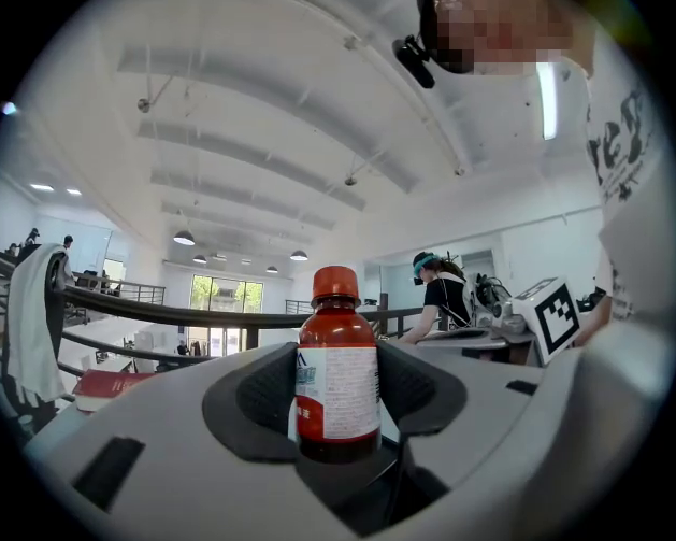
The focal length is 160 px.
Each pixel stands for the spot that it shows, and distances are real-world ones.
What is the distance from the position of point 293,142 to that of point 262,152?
2.305 ft

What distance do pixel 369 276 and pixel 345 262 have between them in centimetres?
97.8

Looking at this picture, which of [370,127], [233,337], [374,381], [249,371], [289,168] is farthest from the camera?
[233,337]

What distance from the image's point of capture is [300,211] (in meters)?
4.668

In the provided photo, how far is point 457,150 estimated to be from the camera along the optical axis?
6.646 feet

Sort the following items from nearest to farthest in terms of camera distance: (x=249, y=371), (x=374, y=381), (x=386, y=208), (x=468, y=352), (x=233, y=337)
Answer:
(x=249, y=371) → (x=374, y=381) → (x=468, y=352) → (x=386, y=208) → (x=233, y=337)

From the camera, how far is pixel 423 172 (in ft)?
9.464

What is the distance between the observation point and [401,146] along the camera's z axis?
2341 millimetres

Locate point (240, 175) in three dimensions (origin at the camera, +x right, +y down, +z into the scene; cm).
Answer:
(-223.7, -216.1, 306.0)

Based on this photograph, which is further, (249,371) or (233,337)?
(233,337)

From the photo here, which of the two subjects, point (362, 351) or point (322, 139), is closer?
point (362, 351)

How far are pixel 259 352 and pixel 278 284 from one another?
7.134 m

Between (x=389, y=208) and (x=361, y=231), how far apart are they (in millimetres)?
1058

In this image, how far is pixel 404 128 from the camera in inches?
77.11

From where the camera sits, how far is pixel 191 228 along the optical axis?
4299mm

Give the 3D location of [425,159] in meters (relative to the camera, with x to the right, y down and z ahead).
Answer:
(1.676, -2.116, 2.533)

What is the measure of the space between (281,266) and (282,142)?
5264 mm

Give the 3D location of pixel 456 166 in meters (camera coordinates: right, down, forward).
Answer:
(2.251, -1.967, 2.359)

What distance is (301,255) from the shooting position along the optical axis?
473.2 centimetres

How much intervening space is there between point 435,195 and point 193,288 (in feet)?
27.227

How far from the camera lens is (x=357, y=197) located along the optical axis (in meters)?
4.053

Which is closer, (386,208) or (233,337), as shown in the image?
(386,208)

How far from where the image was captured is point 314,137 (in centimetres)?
228.7
